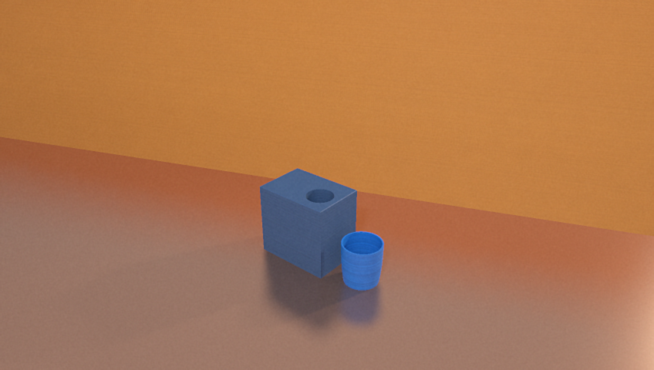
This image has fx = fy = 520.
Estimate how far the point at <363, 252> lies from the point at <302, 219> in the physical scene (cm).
6.2 cm.
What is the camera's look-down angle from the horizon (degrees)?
27°.
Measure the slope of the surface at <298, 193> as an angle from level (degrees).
0°.
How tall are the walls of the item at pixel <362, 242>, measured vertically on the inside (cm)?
3.1 cm.
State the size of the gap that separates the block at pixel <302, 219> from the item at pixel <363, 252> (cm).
0.9 cm.
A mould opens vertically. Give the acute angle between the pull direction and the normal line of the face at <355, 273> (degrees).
86°.
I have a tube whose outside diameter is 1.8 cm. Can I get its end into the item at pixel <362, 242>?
Yes.
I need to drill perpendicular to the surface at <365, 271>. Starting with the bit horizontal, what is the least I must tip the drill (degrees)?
3°.
